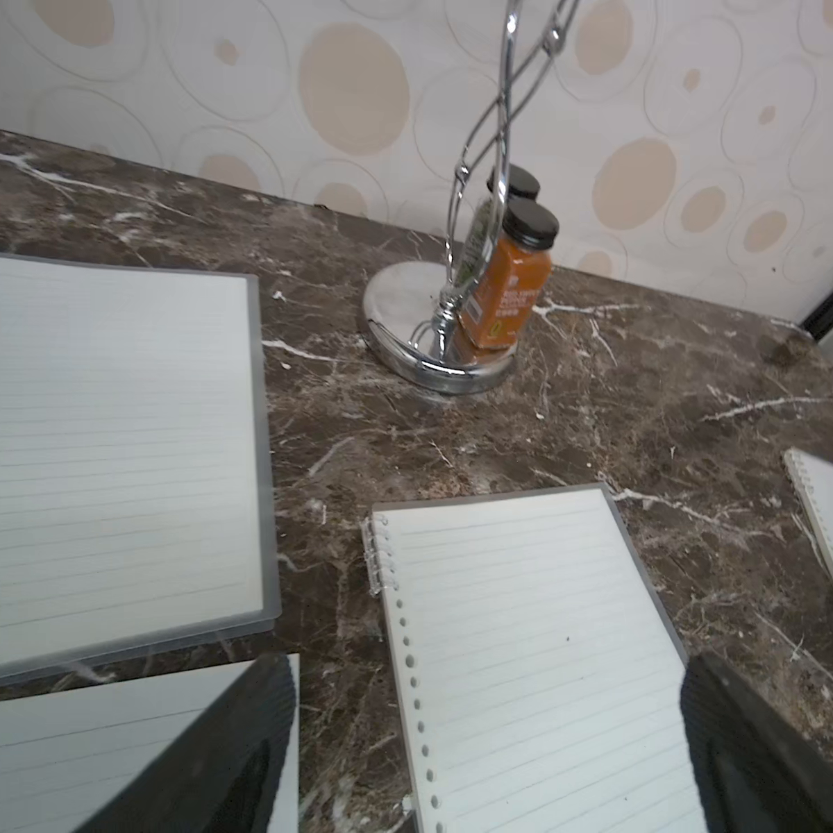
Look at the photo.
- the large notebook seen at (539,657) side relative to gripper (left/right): right
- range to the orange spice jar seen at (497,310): 36.5cm
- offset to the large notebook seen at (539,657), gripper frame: 3.2cm to the right, 15.6cm down, 12.3cm forward
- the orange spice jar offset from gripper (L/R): 1.0cm to the right
